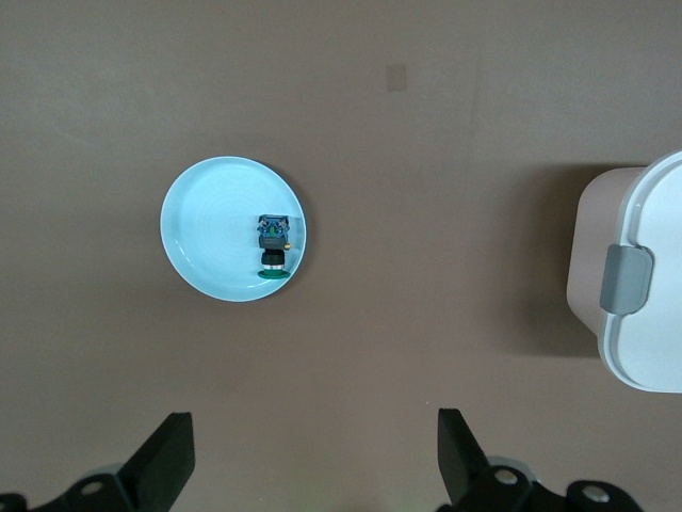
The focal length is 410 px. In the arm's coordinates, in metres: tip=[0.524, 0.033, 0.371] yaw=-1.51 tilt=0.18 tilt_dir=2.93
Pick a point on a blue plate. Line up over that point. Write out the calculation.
Blue plate: at (204, 240)
Spot straight below the gripper: (350, 231)
Gap right in the image ≈ -0.190 m
Gap up in the image ≈ -0.008 m
Image right, in the arm's axes = (cos(yaw), sin(yaw)) = (cos(-1.51), sin(-1.51)) = (0.061, -0.998)
Image up, in the arm's axes = (-sin(yaw), cos(yaw)) = (0.998, 0.061)
Move = gap right × image right + gap up × image up = -0.190 × (0.061, -0.998) + (-0.008) × (0.998, 0.061) = (-0.020, 0.189) m
Target = tip + move = (0.524, 0.033) + (-0.020, 0.189) = (0.504, 0.222) m
Distance to move = √((-0.020)² + 0.189²) = 0.190 m
Already lined up (within 0.02 m)? 0.190 ≥ 0.02, so no
